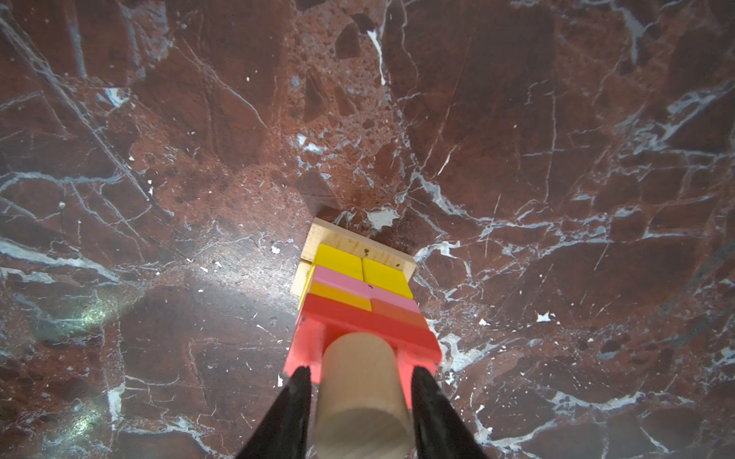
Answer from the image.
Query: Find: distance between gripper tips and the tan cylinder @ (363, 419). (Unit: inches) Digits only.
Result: 0.8
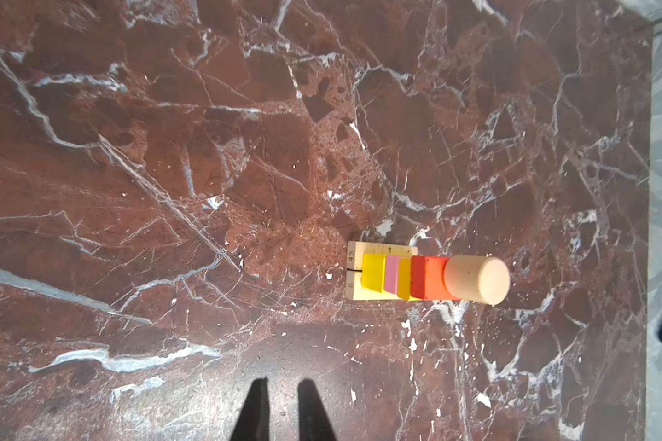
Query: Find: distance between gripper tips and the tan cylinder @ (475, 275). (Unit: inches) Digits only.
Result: 6.6
